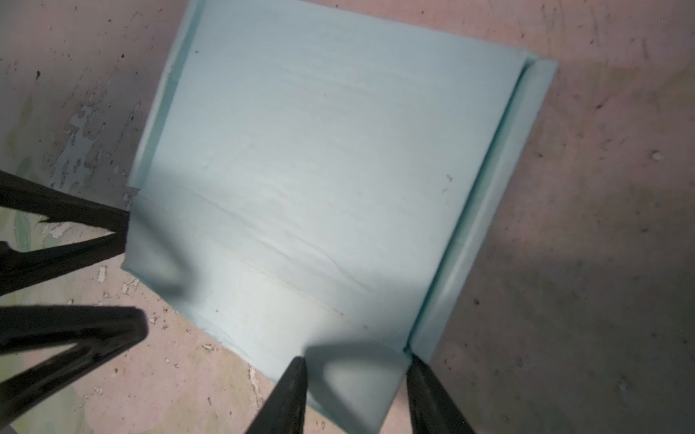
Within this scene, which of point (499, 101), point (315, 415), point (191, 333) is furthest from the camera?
point (191, 333)

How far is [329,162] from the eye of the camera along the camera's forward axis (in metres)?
0.096

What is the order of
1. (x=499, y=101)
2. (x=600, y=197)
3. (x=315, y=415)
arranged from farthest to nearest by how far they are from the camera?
(x=315, y=415) > (x=600, y=197) > (x=499, y=101)

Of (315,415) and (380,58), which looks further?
(315,415)

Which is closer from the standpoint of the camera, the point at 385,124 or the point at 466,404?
the point at 385,124

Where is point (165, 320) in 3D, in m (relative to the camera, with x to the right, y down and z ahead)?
(-0.130, 0.060, 0.169)

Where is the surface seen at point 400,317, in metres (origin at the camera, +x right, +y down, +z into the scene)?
(0.017, 0.030, 0.086)

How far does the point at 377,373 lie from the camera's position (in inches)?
3.46

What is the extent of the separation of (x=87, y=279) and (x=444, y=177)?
0.895 feet

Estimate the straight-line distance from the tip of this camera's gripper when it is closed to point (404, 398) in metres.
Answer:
0.048

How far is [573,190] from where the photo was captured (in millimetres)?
109

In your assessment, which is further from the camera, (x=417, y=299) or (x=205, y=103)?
(x=205, y=103)

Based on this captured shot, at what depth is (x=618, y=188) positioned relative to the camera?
105 millimetres

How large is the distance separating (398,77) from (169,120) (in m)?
0.111

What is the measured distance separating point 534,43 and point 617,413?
0.157 metres

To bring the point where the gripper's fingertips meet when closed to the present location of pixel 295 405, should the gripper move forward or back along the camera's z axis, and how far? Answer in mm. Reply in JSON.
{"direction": "back", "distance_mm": 19}

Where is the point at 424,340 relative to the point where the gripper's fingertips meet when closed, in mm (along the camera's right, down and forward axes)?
(25, -14, -10)

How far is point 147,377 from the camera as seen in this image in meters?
0.169

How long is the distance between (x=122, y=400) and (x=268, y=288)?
175 mm

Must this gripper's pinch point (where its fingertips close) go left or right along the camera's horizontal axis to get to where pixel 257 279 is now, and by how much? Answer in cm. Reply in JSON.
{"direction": "left", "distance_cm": 3.9}

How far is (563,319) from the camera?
0.350 ft

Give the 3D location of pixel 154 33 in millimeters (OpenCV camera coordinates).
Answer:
(-159, -145, 196)

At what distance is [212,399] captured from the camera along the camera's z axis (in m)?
0.153

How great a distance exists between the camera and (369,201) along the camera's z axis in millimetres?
91

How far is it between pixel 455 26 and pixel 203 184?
5.86 inches

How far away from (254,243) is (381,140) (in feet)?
0.214

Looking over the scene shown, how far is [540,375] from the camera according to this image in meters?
0.107
